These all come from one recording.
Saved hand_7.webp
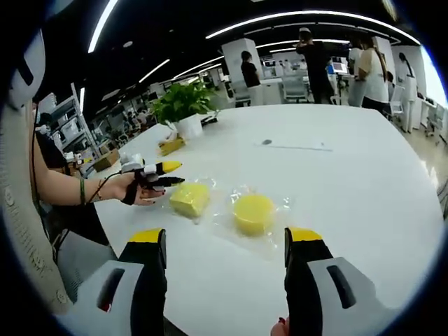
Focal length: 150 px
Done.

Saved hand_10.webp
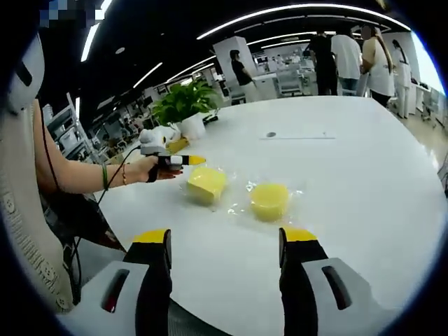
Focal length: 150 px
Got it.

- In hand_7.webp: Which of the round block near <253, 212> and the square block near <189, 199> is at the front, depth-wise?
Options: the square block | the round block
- the round block
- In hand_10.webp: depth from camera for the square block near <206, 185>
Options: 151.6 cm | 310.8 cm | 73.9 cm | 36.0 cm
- 36.0 cm
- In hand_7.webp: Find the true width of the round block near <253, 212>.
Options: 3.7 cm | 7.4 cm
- 7.4 cm
